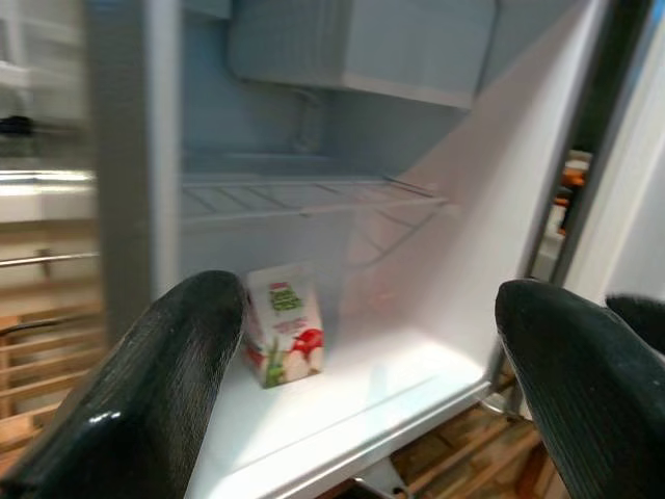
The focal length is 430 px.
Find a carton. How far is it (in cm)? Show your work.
Position in the image: (283, 323)
Edge pixels: (272, 267), (291, 382)
Size in the image = √((291 - 272)² + (382 - 267)²) = 117 px
True size ≈ 11.4 cm
Depth = focal length · true size / size in the image = 430 · 11.4 / 117 = 41.9 cm
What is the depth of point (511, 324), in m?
0.095
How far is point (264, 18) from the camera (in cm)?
40.1
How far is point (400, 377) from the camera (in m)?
0.444
